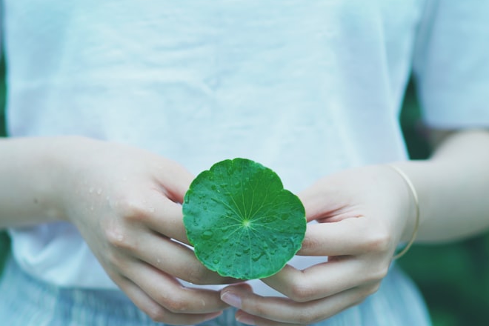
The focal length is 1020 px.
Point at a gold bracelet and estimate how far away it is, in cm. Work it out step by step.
Pixel: (416, 211)
Edges: (404, 171), (406, 253)
Size in the image = sqrt((406 - 404)^2 + (253 - 171)^2) = 82 px
Actual size: about 5.7 cm
Distance from the camera = focal length * actual size / size in the image = 1020 * 5.7 / 82 = 70.9 cm
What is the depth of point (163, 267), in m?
0.630
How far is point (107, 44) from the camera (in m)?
0.695
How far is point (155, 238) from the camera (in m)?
0.629
